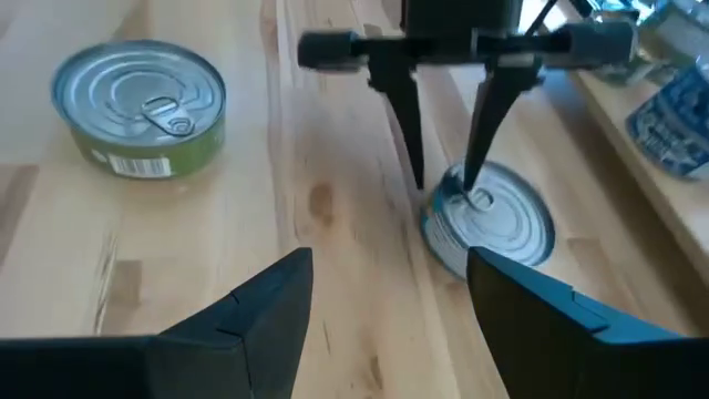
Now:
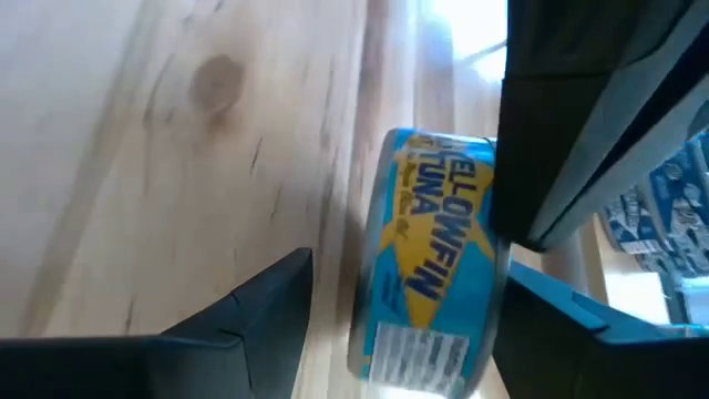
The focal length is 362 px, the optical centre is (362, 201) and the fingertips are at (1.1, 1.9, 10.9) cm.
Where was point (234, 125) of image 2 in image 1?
[336, 217]
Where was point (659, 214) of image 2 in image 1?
[702, 136]
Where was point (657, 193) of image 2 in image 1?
[687, 121]
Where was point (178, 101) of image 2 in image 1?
[306, 220]
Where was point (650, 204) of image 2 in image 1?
[688, 132]
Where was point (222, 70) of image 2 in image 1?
[320, 191]
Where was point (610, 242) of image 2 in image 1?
[672, 176]
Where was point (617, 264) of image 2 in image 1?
[703, 203]
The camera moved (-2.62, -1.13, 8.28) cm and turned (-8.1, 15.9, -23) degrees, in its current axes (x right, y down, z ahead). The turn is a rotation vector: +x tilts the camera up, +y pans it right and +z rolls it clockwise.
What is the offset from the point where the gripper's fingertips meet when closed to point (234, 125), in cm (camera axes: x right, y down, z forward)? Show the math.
Same point in image 1: (336, 217)
Lens distortion: small
Without the rotation = (336, 217) rotated by (8.1, -15.9, 23) degrees = (238, 133)
Shift in y = 133 - 125 = 8 px, too small to triangulate
Depth: about 13.6 cm
Right of the camera = (x - centre x) * depth / focal length = (234 - 362) * 13.6 / 362 = -4.8 cm
Down from the camera = (y - centre y) * depth / focal length = (125 - 201) * 13.6 / 362 = -2.9 cm
Offset = (right, down, depth) - fingertips = (-4.8, -2.9, 13.6) - (1.1, 1.9, 10.9) = (-5.9, -4.8, 2.7) cm
Is that point where the fingertips would close? no
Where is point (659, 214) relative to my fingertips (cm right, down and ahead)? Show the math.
Same point in image 1: (702, 136)
Lens distortion: small
Without the rotation = (702, 136) rotated by (8.1, -15.9, 23) degrees = (560, 198)
Shift in x = 560 - 659 = -99 px
Pixels from centre = 560 - 362 = 198 px
Depth = (focal length * move right - pixels from centre * move ahead) / shift = (362 * (-2.62) - 198 * 8.28) / (-99) = (-948.44 - 1639.44) / (-99) = -2587.88 / (-99) = 26.1 cm
Right of the camera: about 21.7 cm
Down from the camera: about 1.0 cm
Offset = (right, down, depth) - fingertips = (21.7, 1.0, 26.1) - (1.1, 1.9, 10.9) = (20.6, -0.9, 15.2) cm
Is that point where the fingertips would close? no
